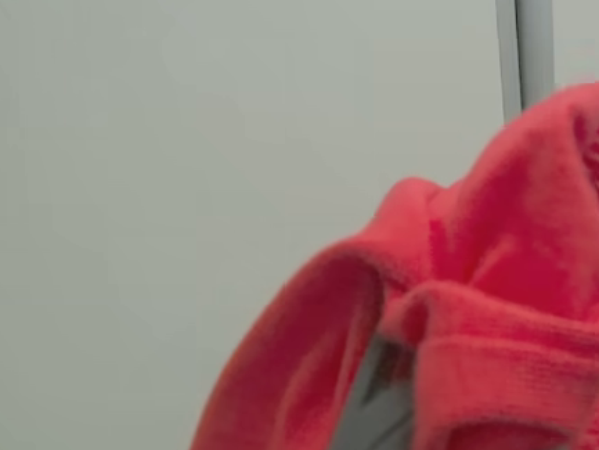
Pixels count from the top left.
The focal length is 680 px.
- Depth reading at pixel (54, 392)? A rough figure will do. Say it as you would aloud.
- sixty-one centimetres
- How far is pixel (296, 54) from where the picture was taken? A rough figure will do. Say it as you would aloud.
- sixty-three centimetres
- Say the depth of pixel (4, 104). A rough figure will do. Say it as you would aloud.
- fifty-six centimetres
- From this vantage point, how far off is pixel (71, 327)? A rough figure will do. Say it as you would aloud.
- sixty-one centimetres
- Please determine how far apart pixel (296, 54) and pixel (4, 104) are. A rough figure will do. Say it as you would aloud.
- twenty-three centimetres
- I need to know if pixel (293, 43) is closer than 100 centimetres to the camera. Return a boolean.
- true
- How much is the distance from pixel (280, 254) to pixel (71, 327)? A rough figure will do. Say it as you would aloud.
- eighteen centimetres
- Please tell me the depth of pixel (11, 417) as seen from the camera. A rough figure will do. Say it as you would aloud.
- sixty centimetres
